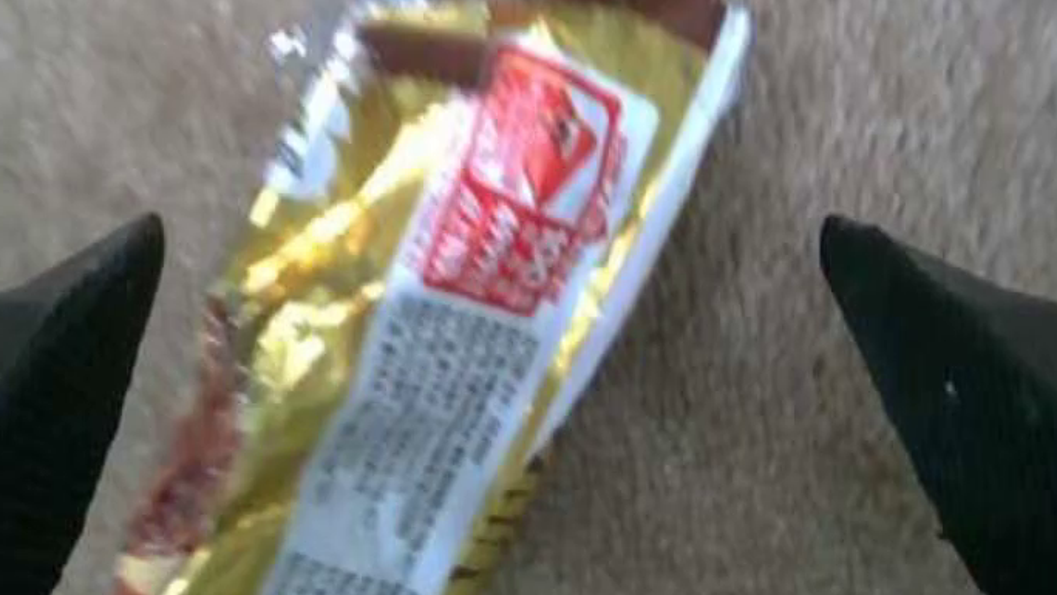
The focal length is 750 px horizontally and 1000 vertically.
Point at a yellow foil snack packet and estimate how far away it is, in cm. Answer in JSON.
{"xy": [482, 170], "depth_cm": 11.1}
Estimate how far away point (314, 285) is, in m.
0.115
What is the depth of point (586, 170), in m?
0.113
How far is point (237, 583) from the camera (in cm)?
12.2
